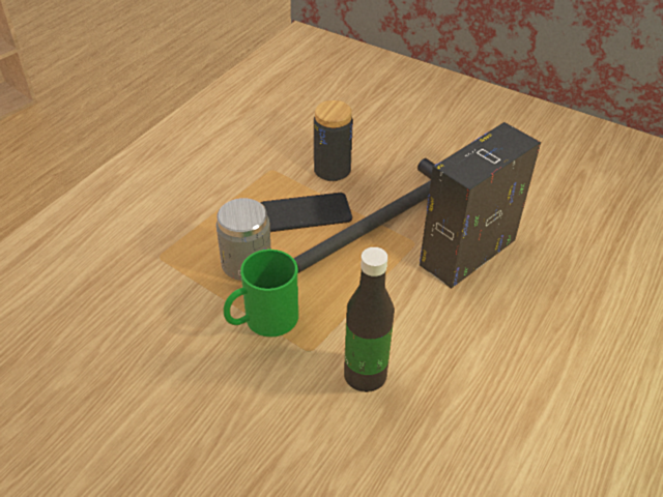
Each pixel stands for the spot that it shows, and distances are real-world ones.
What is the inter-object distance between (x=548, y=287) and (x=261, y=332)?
44.3 centimetres

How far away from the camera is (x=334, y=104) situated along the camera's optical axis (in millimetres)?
1248

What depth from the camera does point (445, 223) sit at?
3.495 feet

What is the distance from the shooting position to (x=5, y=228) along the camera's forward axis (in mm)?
2256

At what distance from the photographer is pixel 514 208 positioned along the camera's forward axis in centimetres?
113.3

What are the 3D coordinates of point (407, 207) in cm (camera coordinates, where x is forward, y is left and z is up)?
(124.1, -12.7, 6.8)

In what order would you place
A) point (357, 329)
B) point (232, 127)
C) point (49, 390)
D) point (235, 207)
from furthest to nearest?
1. point (232, 127)
2. point (235, 207)
3. point (49, 390)
4. point (357, 329)

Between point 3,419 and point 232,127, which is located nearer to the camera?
point 3,419

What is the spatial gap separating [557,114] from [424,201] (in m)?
0.39

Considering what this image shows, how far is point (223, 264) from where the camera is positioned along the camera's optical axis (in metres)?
1.13

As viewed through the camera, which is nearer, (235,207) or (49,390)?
(49,390)

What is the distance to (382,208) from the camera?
4.013ft

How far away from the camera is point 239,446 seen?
0.94 meters

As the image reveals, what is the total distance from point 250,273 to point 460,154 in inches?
13.41

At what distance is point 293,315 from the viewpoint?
1057 mm

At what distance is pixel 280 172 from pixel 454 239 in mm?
390

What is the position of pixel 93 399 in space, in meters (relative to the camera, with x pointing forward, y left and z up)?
(0.987, 0.315, -0.200)

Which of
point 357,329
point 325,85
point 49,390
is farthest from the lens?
point 325,85

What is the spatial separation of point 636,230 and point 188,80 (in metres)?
2.02

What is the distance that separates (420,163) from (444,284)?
26.9 cm

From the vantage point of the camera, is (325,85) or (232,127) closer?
(232,127)

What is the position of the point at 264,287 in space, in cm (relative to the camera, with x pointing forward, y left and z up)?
(109.7, 9.8, -5.7)

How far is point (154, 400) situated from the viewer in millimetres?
988
